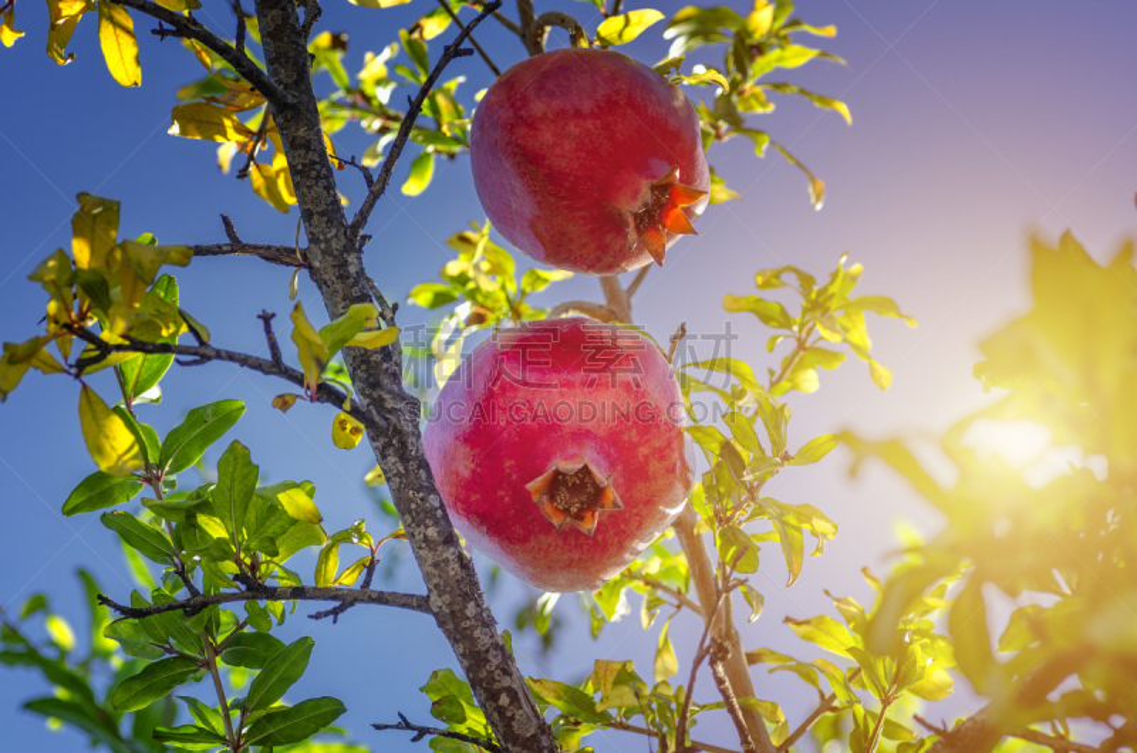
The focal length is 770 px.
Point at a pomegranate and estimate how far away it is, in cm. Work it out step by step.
Location: (562, 451)
Edges: (562, 320), (562, 590)
Apparent size = 590 - 320 = 270 px
Real size: about 10.3 cm
Depth = focal length * real size / apparent size = 770 * 10.3 / 270 = 29.4 cm
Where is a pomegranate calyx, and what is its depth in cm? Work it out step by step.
Location: (664, 213)
Edges: (648, 252), (678, 166)
Apparent size = sqrt((678 - 648)^2 + (252 - 166)^2) = 91 px
Real size: about 3.7 cm
Depth = focal length * real size / apparent size = 770 * 3.7 / 91 = 31.3 cm
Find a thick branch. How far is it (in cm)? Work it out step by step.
Location: (277, 594)
Edges: (101, 603), (425, 597)
Apparent size = sqrt((425 - 101)^2 + (603 - 597)^2) = 324 px
Real size: about 11.0 cm
Depth = focal length * real size / apparent size = 770 * 11.0 / 324 = 26.1 cm
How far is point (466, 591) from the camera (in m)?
0.27
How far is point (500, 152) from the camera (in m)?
0.32
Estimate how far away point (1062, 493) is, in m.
0.17
